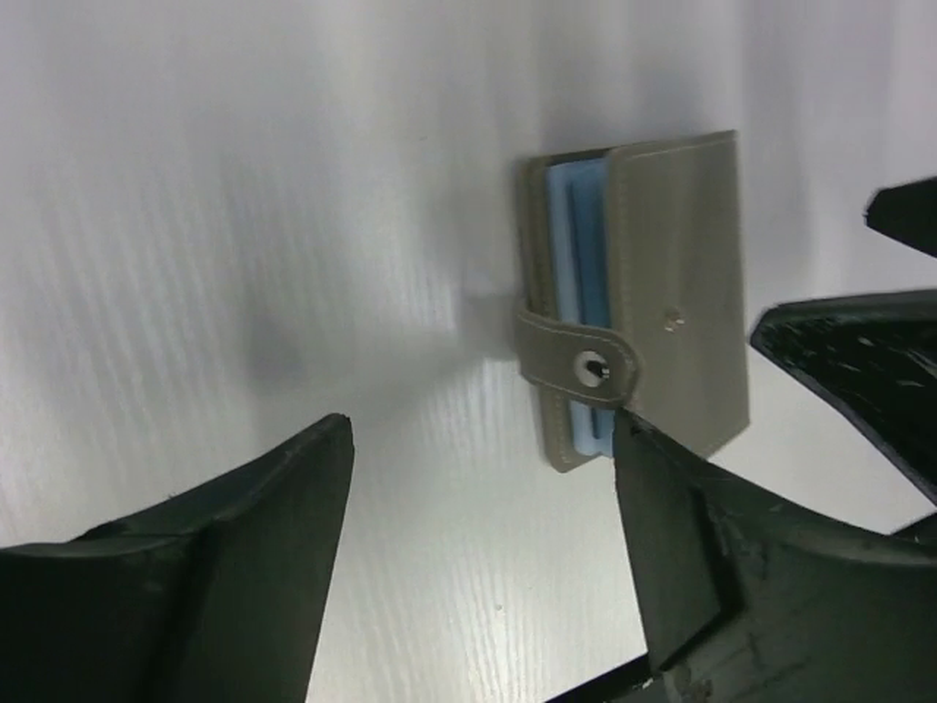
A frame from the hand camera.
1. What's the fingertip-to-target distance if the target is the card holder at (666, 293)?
About 72mm
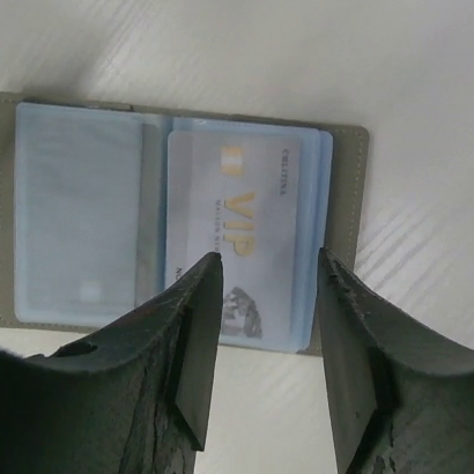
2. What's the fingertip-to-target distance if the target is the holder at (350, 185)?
About 62mm
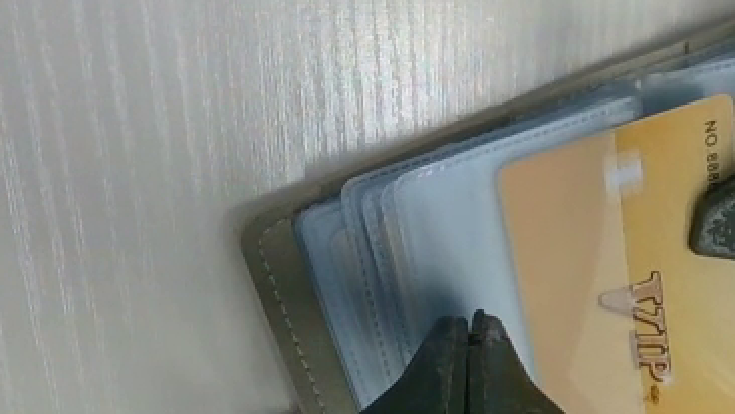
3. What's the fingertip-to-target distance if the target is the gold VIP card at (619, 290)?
About 39mm
